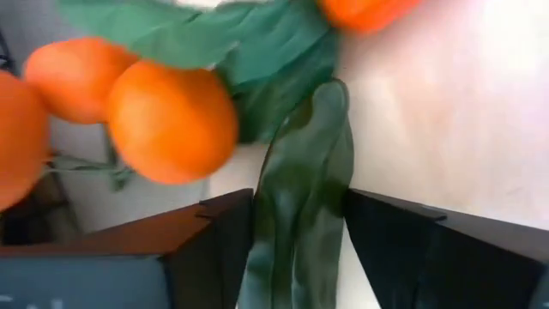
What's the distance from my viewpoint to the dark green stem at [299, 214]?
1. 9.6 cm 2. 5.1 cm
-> 1
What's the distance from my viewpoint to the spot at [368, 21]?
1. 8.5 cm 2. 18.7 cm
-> 1
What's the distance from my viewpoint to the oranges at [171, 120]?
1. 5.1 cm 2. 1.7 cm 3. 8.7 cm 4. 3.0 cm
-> 3
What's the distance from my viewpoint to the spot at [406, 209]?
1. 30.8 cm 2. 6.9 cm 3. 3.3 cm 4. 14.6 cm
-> 2
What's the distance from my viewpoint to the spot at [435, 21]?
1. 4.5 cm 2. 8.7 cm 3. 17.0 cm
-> 2
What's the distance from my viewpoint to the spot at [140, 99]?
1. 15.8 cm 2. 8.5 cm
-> 2
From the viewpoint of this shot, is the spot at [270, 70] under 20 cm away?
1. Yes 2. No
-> 1
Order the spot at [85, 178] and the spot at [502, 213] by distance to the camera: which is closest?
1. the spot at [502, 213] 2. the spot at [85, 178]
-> 1
